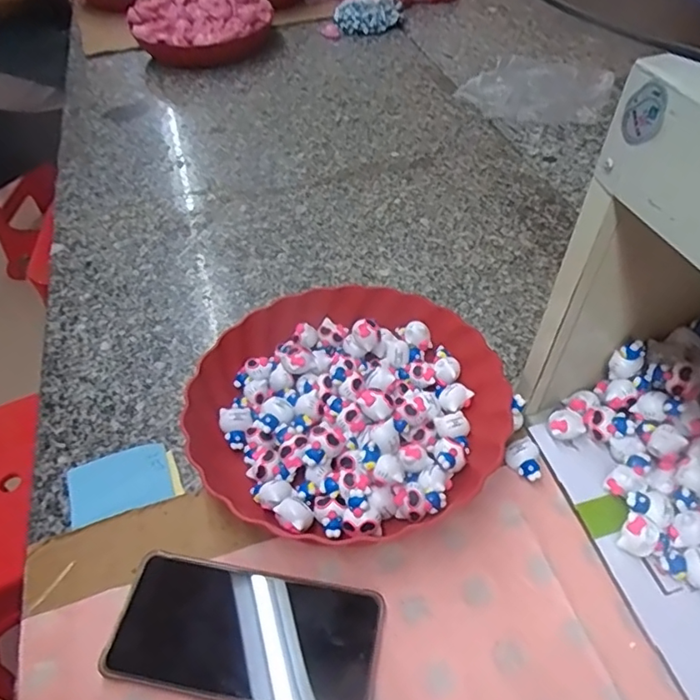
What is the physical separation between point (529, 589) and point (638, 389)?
16.3cm

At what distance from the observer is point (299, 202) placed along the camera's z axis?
0.68 m

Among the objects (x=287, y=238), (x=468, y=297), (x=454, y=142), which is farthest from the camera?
(x=454, y=142)

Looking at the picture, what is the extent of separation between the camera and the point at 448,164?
0.73m

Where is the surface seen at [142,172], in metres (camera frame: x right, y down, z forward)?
(-0.270, -0.232, 0.736)

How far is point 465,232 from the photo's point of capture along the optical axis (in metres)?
0.64

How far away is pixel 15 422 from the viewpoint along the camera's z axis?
2.441 ft

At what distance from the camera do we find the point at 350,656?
13.60 inches

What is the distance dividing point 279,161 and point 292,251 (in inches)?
7.35

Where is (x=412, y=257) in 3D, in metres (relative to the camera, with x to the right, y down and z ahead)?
(0.068, -0.101, 0.612)

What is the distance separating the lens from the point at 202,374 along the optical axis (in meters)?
0.46

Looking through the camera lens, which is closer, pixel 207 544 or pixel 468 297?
pixel 207 544

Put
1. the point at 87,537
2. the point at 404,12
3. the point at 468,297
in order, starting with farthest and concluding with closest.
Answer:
the point at 404,12
the point at 468,297
the point at 87,537

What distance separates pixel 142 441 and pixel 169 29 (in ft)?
2.61

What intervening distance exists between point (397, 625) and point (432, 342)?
0.23 meters

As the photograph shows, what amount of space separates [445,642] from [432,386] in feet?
0.64

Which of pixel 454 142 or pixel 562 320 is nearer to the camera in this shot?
pixel 562 320

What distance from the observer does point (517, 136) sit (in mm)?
767

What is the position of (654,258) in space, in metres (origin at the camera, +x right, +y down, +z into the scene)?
(0.189, -0.057, 0.350)

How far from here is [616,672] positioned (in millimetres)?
342

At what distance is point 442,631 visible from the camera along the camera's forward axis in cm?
36.5

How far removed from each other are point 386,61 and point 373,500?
2.550 feet

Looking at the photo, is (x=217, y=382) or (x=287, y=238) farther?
(x=287, y=238)
